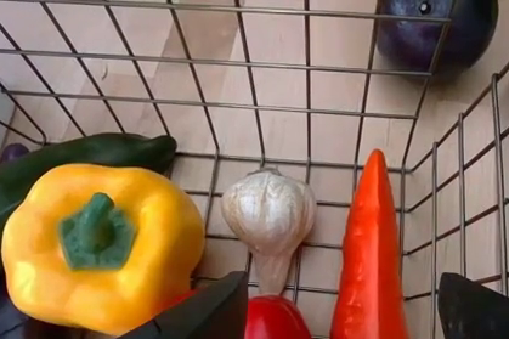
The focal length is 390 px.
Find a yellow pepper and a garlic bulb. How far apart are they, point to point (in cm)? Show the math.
Yellow pepper: pixel (100, 243), depth ~ 15.4 cm
Garlic bulb: pixel (267, 209), depth ~ 18.9 cm
Gap across the image ~ 6.4 cm
Depth gap = 18.9 - 15.4 = 3.5 cm
Straight-line distance = sqrt(gap across the image**2 + depth gap**2) = sqrt(6.4**2 + 3.5**2) = 7.3 cm
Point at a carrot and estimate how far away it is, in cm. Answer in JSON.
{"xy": [369, 303], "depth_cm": 17.8}
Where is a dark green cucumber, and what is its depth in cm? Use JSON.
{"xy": [1, 199], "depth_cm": 17.4}
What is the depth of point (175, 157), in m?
0.25
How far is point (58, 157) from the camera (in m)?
0.20
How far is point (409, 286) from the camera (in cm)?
22.0
